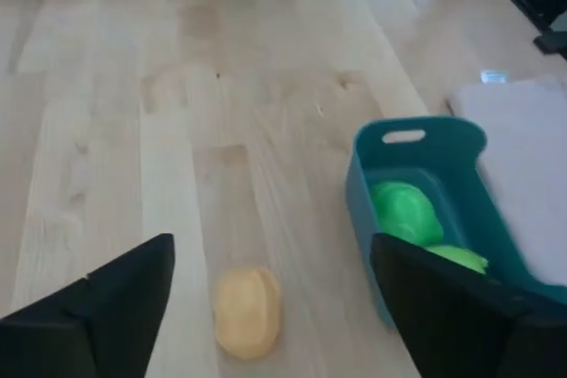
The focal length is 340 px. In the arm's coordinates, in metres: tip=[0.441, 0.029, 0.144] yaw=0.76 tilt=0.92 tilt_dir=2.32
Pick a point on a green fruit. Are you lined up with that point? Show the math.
Green fruit: pixel (402, 205)
Spot straight below the gripper: (261, 324)
Error right in the image ≈ 0.098 m
Error up in the image ≈ 0.074 m
Image right, in the arm's axes = (cos(yaw), sin(yaw)) = (cos(0.76), sin(0.76)) = (0.725, 0.689)
Image up, in the arm's axes = (-sin(yaw), cos(yaw)) = (-0.689, 0.725)
Move = error right × image right + error up × image up = 0.098 × (0.725, 0.689) + 0.074 × (-0.689, 0.725) = (0.020, 0.121) m
New position = tip + move = (0.441, 0.029) + (0.020, 0.121) = (0.461, 0.150) m
Length of the move = √(0.020² + 0.121²) = 0.123 m
Lined up (within 0.02 m)? 0.123 ≥ 0.02, so no
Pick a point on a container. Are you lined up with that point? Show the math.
Container: pixel (429, 162)
Spot straight below the gripper: (261, 324)
Error right in the image ≈ 0.144 m
Error up in the image ≈ 0.130 m
Image right, in the arm's axes = (cos(yaw), sin(yaw)) = (cos(0.76), sin(0.76)) = (0.725, 0.689)
Image up, in the arm's axes = (-sin(yaw), cos(yaw)) = (-0.689, 0.725)
Move = error right × image right + error up × image up = 0.144 × (0.725, 0.689) + 0.130 × (-0.689, 0.725) = (0.015, 0.193) m
New position = tip + move = (0.441, 0.029) + (0.015, 0.193) = (0.456, 0.222) m
Length of the move = √(0.015² + 0.193²) = 0.194 m
Lined up (within 0.02 m)? 0.194 ≥ 0.02, so no
